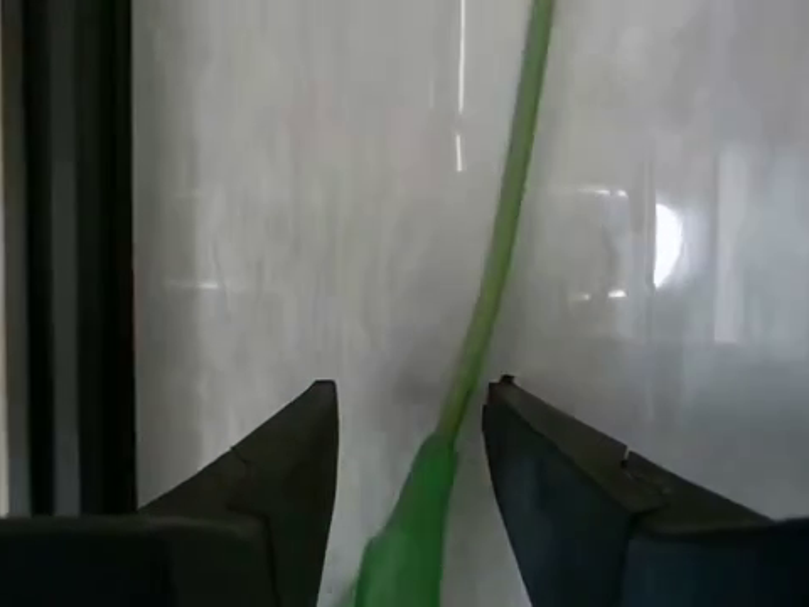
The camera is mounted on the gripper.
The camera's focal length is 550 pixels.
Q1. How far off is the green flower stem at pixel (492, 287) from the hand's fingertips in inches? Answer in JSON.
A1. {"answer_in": 1.1}

